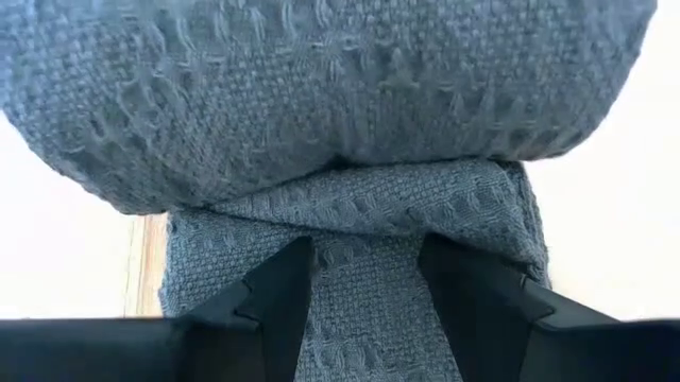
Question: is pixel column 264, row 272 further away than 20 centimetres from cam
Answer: No

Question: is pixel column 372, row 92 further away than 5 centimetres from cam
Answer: Yes

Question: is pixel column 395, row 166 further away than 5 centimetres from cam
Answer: Yes

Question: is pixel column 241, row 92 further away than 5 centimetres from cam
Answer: Yes

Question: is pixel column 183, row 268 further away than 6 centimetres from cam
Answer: Yes

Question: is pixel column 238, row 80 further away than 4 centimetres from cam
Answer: Yes

